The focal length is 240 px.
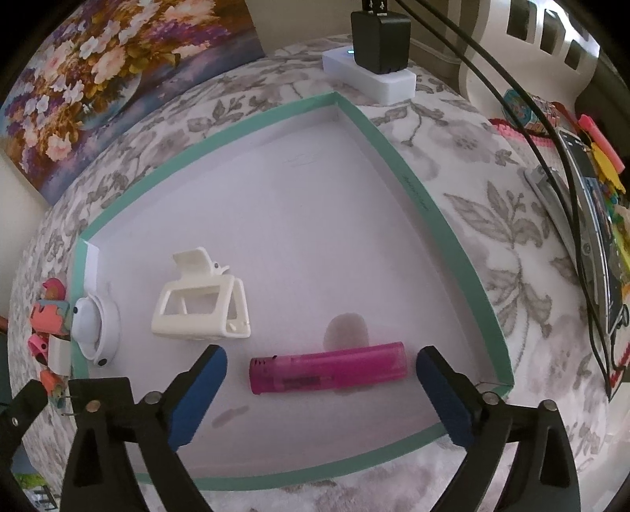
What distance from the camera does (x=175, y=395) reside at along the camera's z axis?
0.217 feet

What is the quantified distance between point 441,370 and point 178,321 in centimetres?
12.6

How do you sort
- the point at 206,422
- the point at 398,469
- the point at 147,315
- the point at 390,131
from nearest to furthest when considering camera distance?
the point at 398,469 → the point at 206,422 → the point at 147,315 → the point at 390,131

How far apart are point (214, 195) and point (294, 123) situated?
88mm

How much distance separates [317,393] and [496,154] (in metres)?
0.240

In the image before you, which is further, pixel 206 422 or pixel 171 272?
pixel 171 272

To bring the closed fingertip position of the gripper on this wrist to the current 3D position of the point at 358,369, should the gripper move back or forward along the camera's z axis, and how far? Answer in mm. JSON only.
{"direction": "back", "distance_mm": 20}

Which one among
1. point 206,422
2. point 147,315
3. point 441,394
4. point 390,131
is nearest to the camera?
point 441,394

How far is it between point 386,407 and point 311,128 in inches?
8.28

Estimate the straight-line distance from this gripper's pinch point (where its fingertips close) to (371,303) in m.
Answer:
0.035

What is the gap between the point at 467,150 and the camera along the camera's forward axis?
15.9 cm

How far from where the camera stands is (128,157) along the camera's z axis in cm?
23.2

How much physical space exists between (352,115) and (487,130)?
14.6 cm

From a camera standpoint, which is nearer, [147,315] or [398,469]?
[398,469]

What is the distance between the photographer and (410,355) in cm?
11.8

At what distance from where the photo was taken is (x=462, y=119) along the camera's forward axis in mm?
172

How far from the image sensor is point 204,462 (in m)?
0.111

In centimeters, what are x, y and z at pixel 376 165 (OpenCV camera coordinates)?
(4.0, -7.9, 15.4)

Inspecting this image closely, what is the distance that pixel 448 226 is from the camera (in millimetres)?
109

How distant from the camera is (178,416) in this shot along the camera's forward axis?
60 mm

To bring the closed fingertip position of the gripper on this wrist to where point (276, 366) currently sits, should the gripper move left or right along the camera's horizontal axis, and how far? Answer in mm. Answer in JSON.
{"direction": "left", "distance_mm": 23}

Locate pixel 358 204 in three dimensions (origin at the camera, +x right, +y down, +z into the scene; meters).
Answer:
(0.025, -0.047, 0.149)

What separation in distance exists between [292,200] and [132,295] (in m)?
0.152

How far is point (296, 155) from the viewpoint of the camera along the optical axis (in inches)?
6.67

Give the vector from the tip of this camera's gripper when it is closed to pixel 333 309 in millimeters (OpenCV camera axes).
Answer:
(7, -19, 2)

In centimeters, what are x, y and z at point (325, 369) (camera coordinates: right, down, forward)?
(0.3, 4.4, 11.1)

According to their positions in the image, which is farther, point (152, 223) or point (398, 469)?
point (152, 223)
